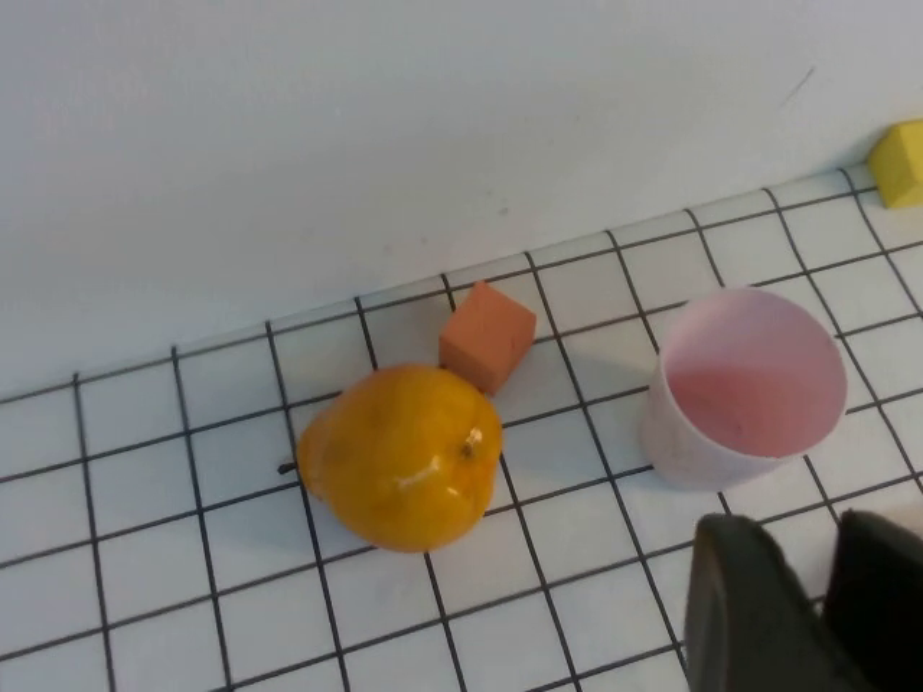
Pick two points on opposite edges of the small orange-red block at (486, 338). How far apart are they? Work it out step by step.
Real size: about 4.4 cm
Edge pixels: (451, 316), (521, 360)
Apparent size = sqrt((521 - 451)^2 + (360 - 316)^2) = 83 px
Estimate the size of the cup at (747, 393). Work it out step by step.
Real size: about 9.3 cm
Edge pixels: (724, 487), (772, 295)
Apparent size = sqrt((772 - 724)^2 + (487 - 295)^2) = 198 px
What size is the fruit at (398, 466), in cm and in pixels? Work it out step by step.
Real size: about 8.6 cm
Edge pixels: (343, 522), (475, 390)
Apparent size = sqrt((475 - 343)^2 + (522 - 390)^2) = 187 px
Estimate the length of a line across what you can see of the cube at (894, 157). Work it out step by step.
Real size: about 4.7 cm
Edge pixels: (894, 126), (894, 206)
Apparent size = 206 - 126 = 80 px
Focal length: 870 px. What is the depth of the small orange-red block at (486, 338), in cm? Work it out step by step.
Distance = focal length * real size / apparent size = 870 * 4.4 / 83 = 46.1 cm
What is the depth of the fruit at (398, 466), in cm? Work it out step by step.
Distance = focal length * real size / apparent size = 870 * 8.6 / 187 = 40.0 cm
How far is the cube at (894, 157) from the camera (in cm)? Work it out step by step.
Distance = focal length * real size / apparent size = 870 * 4.7 / 80 = 51.1 cm
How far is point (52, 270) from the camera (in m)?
0.37
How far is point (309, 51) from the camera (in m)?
0.31
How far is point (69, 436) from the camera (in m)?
0.46
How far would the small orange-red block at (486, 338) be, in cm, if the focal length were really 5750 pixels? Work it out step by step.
Distance = focal length * real size / apparent size = 5750 * 4.4 / 83 = 304.8 cm
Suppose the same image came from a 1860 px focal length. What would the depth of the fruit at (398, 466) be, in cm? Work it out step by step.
Distance = focal length * real size / apparent size = 1860 * 8.6 / 187 = 85.5 cm
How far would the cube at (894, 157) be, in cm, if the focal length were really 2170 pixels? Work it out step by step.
Distance = focal length * real size / apparent size = 2170 * 4.7 / 80 = 127.5 cm
